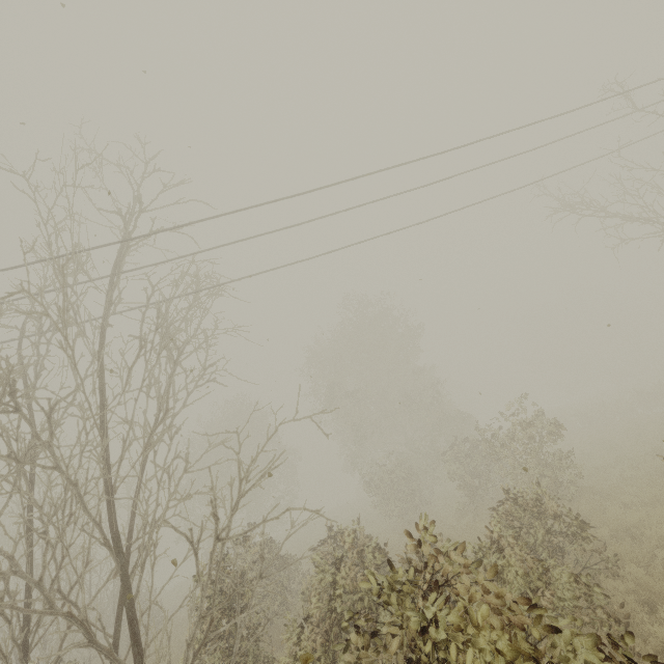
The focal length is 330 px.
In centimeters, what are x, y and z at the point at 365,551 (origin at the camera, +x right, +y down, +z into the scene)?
(75, 491, 743)

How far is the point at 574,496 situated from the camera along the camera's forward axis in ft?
42.0

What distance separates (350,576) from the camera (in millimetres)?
6371

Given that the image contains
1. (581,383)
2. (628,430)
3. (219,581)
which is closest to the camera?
(219,581)

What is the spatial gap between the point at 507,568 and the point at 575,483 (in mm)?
9065

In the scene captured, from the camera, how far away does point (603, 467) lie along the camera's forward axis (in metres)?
14.9

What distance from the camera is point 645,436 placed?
17547 mm

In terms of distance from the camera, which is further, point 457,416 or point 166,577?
point 166,577

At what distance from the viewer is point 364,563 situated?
7.50m

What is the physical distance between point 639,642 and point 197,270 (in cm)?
1355

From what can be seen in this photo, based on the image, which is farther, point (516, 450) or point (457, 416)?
point (457, 416)

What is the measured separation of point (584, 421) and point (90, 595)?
1364 inches

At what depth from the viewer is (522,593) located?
212 inches

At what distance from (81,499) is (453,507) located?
1797cm

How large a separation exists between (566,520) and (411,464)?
11.9m

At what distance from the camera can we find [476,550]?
6.11m

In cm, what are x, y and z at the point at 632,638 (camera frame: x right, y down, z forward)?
(272, 277, 300)

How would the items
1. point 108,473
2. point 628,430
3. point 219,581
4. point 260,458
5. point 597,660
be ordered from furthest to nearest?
1. point 260,458
2. point 628,430
3. point 219,581
4. point 108,473
5. point 597,660

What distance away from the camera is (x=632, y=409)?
25656 mm

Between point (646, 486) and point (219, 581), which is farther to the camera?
point (646, 486)

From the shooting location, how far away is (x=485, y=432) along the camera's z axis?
47.6ft

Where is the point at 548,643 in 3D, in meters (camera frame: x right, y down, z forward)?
(2.05, 2.95, 3.15)

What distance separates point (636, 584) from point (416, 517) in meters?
16.1
